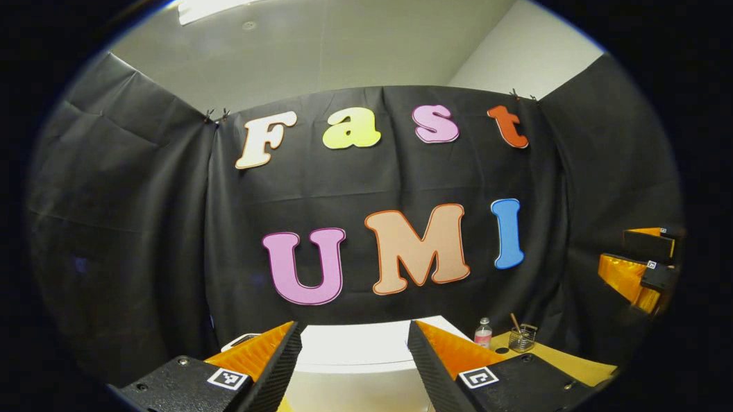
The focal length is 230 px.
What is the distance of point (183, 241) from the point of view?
609 millimetres

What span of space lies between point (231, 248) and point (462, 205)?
2.851 ft

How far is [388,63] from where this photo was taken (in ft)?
4.43

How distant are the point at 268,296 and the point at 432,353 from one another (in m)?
0.75

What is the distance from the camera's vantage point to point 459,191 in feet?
2.43

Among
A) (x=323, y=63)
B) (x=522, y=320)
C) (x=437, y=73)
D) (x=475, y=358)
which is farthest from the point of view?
(x=437, y=73)

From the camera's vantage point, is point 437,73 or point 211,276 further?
point 437,73

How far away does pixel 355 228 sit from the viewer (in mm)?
719

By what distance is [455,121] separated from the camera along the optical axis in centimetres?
84.1

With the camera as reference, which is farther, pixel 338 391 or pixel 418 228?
pixel 418 228

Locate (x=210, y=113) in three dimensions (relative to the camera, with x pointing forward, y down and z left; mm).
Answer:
(891, -605, 829)

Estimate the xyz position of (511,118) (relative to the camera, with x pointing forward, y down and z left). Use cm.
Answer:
(82.8, -49.8, -70.1)

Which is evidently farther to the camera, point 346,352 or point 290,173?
point 290,173

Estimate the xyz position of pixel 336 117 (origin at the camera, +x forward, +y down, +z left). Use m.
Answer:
(0.875, -0.432, 0.119)

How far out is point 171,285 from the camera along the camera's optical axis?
0.49 meters

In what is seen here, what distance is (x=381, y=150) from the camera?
0.81 m

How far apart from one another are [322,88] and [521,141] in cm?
121.6

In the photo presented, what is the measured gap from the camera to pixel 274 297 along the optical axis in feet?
2.20

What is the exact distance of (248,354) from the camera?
7.8cm

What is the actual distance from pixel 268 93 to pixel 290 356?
1456mm

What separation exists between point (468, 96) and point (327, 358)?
125.3cm

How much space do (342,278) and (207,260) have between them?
21.69 inches

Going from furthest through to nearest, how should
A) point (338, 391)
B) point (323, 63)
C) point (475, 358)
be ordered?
point (323, 63) > point (338, 391) > point (475, 358)
